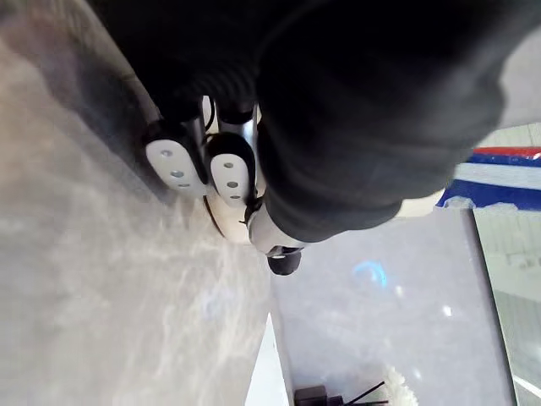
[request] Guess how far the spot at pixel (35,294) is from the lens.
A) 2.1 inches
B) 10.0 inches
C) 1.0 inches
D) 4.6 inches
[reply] A
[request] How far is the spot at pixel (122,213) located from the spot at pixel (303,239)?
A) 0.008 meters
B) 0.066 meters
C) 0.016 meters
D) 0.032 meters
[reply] B
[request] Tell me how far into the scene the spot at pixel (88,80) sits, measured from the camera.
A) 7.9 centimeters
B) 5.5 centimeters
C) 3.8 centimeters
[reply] A
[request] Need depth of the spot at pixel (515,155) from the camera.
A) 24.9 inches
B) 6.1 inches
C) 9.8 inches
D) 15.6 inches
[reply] B
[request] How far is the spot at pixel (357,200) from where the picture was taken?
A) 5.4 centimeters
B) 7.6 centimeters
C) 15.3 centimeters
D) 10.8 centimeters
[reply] B
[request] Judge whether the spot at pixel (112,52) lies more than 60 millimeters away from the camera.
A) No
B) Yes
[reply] B
